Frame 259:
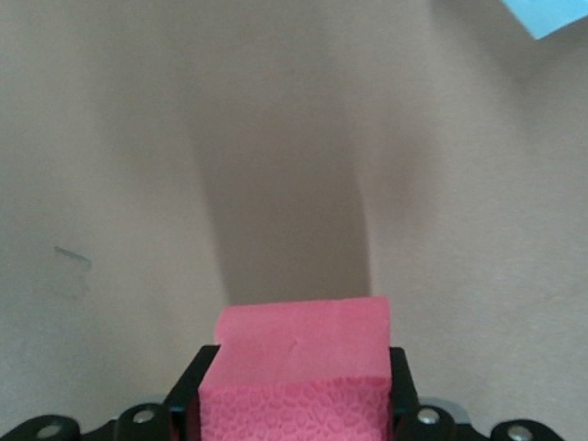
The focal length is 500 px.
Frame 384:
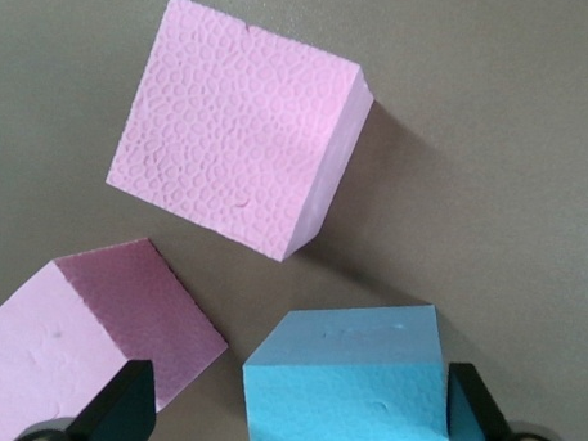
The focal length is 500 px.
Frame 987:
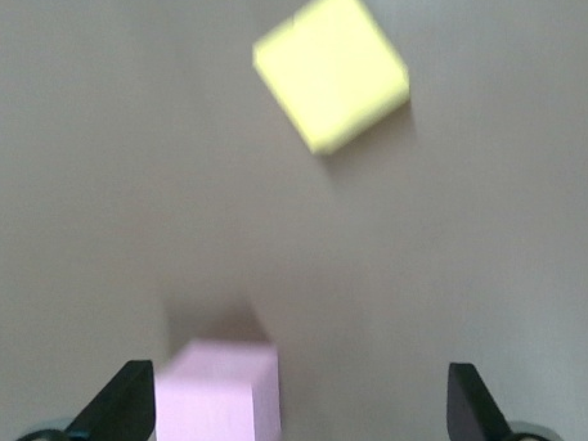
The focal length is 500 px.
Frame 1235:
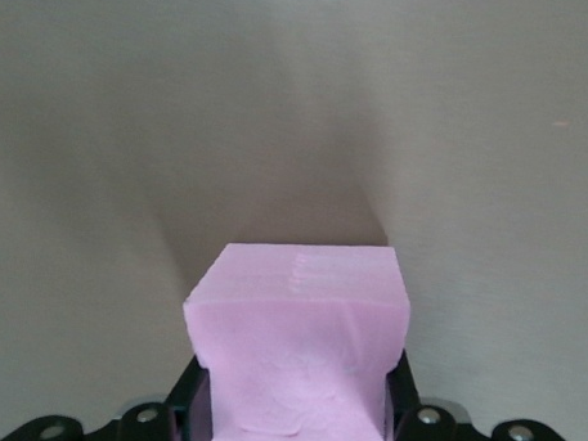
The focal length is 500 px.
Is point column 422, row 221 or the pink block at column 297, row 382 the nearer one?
pink block at column 297, row 382
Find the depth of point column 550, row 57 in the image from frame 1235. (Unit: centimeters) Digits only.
17.4
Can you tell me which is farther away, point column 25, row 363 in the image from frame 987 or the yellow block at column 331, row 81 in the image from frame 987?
point column 25, row 363 in the image from frame 987
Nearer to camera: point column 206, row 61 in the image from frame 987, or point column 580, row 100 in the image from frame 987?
point column 580, row 100 in the image from frame 987
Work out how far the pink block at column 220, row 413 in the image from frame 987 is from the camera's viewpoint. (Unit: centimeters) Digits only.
30.3
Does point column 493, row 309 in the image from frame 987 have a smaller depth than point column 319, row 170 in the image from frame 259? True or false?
false
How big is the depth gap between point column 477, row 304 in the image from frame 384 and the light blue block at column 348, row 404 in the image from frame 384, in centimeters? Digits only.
5.0
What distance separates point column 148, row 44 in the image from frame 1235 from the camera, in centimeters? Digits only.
18.3
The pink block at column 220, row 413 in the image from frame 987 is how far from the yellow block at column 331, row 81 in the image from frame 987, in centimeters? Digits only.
20.2
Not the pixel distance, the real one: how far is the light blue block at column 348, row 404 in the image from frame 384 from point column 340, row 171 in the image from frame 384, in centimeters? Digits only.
8.5
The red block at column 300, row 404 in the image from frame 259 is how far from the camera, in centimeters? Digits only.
13.1
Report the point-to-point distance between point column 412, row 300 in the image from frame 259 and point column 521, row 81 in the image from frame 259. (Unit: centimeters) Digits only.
10.3
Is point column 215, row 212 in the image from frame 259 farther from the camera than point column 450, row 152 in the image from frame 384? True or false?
true
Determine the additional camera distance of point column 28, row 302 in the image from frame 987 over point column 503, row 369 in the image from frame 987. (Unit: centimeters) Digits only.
7.7
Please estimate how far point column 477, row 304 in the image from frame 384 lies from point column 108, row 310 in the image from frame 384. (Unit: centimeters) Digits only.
13.6
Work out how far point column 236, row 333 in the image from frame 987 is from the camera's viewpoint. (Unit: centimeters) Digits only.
36.0
